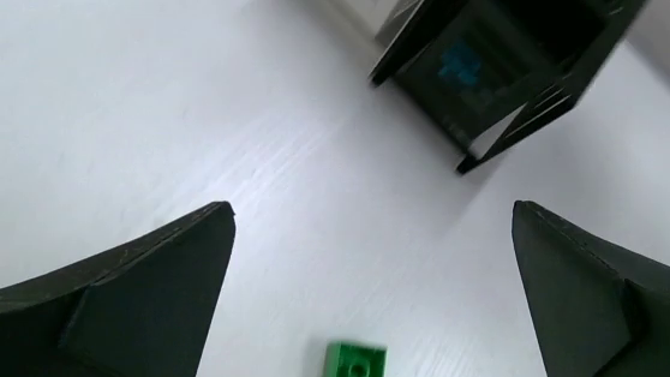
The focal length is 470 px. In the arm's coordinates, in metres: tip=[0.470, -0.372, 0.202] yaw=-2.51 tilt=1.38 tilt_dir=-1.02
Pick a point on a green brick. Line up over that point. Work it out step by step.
Green brick: at (353, 375)
Where the gripper would land: (269, 304)
Error right in the picture ≈ 0.051 m
Error up in the picture ≈ -0.040 m
Picture right, in the arm's axes = (cos(yaw), sin(yaw)) = (cos(-2.51), sin(-2.51)) = (-0.807, -0.590)
Picture up, in the arm's axes = (-sin(yaw), cos(yaw)) = (0.590, -0.807)
Move = error right × picture right + error up × picture up = 0.051 × (-0.807, -0.590) + (-0.040) × (0.590, -0.807) = (-0.065, 0.002) m
Goal = tip + move = (0.470, -0.372) + (-0.065, 0.002) = (0.405, -0.370) m
Distance to move = √((-0.065)² + 0.002²) = 0.065 m
Lined up already (within 0.02 m)? 0.065 ≥ 0.02, so no
